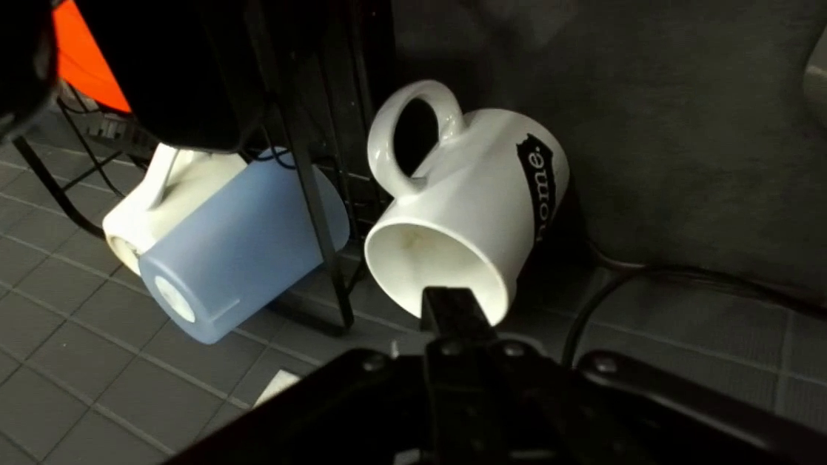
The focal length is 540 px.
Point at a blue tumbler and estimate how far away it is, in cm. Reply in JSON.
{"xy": [250, 245], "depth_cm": 34.2}
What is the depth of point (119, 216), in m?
0.378
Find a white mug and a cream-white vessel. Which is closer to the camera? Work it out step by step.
White mug: pixel (483, 185), depth ≈ 28.0 cm
Cream-white vessel: pixel (195, 189), depth ≈ 38.1 cm
Depths: 28.0 < 38.1
Answer: white mug
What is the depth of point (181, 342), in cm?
41.3
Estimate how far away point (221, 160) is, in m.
0.398
